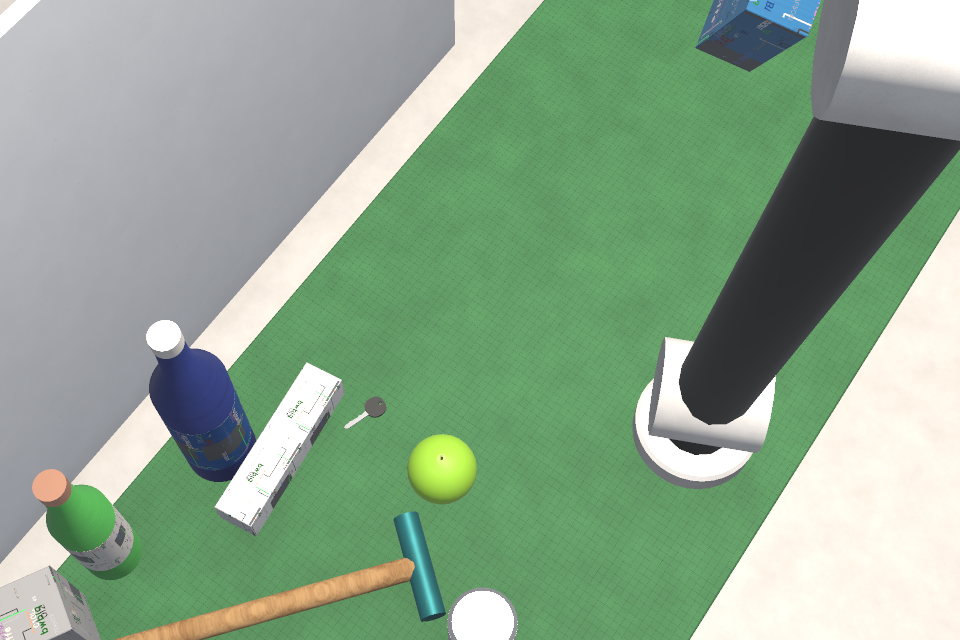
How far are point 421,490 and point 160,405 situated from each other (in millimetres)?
286

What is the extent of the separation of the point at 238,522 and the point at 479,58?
1256mm

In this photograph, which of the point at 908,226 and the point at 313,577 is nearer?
the point at 313,577

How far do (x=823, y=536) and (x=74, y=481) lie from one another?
1167 millimetres

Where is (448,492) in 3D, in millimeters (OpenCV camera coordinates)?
(-32, 178, 1329)

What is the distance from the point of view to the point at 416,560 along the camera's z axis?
1.324 meters

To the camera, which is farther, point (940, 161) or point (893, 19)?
point (940, 161)

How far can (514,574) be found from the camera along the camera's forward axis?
1.346 m

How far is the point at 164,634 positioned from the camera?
1291 millimetres

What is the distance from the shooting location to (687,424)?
1277mm

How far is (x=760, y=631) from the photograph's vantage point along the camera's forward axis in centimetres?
192.8

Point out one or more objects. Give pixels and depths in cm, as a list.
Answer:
- bottle (198, 404): 120.5 cm
- key (370, 410): 141.8 cm

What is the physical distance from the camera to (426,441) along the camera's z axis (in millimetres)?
1346

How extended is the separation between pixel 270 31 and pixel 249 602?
0.825m

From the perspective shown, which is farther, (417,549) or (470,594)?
(417,549)

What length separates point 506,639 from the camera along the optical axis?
1197 mm

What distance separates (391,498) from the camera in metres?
1.379

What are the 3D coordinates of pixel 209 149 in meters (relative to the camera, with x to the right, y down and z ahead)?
(-0.379, -0.239, 1.805)
